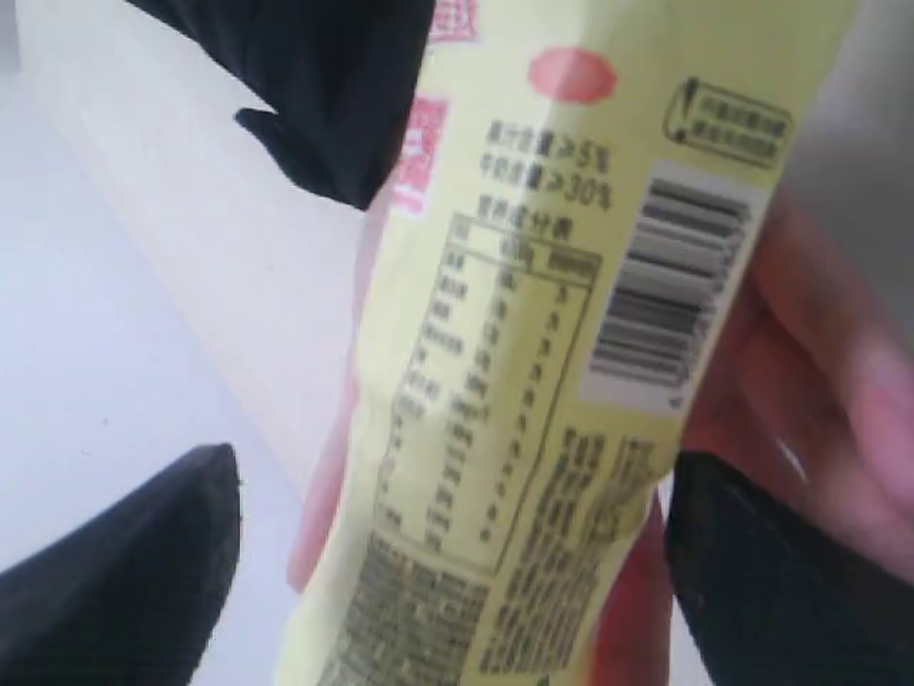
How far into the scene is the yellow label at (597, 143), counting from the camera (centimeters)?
7.7 centimeters
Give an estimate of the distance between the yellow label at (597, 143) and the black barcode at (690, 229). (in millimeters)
15 millimeters
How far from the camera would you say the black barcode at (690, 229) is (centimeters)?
8.2 centimeters
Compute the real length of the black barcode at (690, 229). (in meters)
0.024 meters
